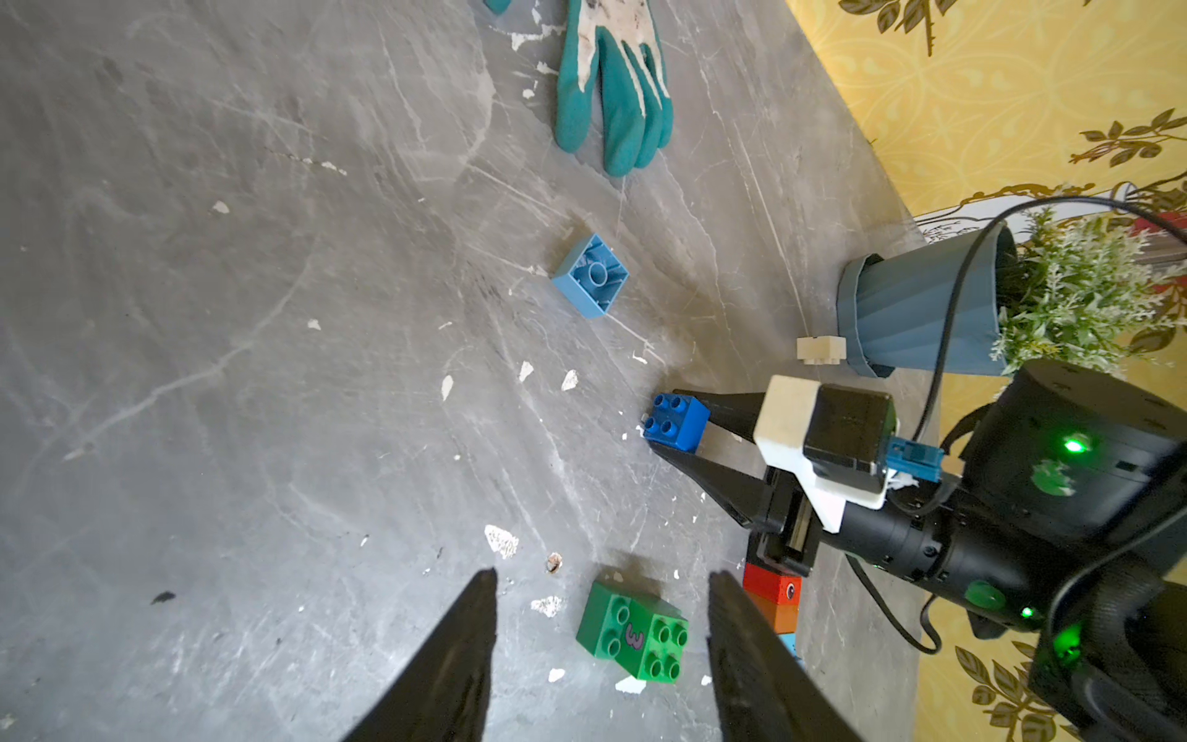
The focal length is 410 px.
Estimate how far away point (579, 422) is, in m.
0.249
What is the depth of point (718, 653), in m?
0.086
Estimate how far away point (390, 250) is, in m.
0.191
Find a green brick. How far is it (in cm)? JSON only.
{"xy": [608, 606], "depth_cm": 23.5}
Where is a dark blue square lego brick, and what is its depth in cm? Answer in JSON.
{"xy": [677, 421], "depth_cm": 26.2}
